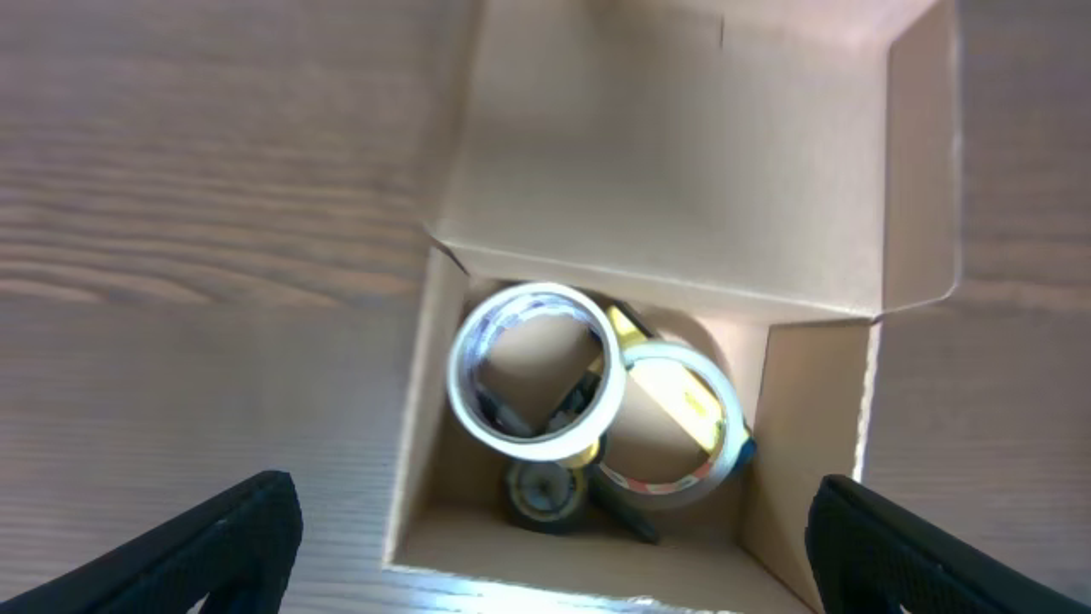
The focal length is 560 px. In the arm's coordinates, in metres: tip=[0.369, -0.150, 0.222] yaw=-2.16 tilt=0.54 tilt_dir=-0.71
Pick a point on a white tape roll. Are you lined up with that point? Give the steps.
White tape roll: pixel (529, 301)
Going straight down, the gripper lands at: (519, 398)
Gap right in the picture ≈ 0.004 m
Gap up in the picture ≈ 0.055 m
Picture right, in the arm's axes = (cos(yaw), sin(yaw)) = (cos(-2.16), sin(-2.16)) = (-0.556, -0.831)
Picture up, in the arm's axes = (-sin(yaw), cos(yaw)) = (0.831, -0.556)
Move = gap right × picture right + gap up × picture up = 0.004 × (-0.556, -0.831) + 0.055 × (0.831, -0.556) = (0.043, -0.034) m
Target = tip + move = (0.369, -0.150) + (0.043, -0.034) = (0.412, -0.184) m
Length of the move = √(0.043² + (-0.034)²) = 0.055 m
Lined up (within 0.02 m)? 0.055 ≥ 0.02, so no
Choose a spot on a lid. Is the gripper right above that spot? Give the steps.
Lid: pixel (703, 152)
Going straight down, the gripper lands at: (519, 398)
Gap right in the picture ≈ 0.076 m
Gap up in the picture ≈ 0.113 m
Picture right, in the arm's axes = (cos(yaw), sin(yaw)) = (cos(-2.16), sin(-2.16)) = (-0.556, -0.831)
Picture up, in the arm's axes = (-sin(yaw), cos(yaw)) = (0.831, -0.556)
Move = gap right × picture right + gap up × picture up = 0.076 × (-0.556, -0.831) + 0.113 × (0.831, -0.556) = (0.052, -0.126) m
Target = tip + move = (0.369, -0.150) + (0.052, -0.126) = (0.421, -0.276) m
Length of the move = √(0.052² + (-0.126)²) = 0.136 m
Lined up (within 0.02 m)? 0.136 ≥ 0.02, so no
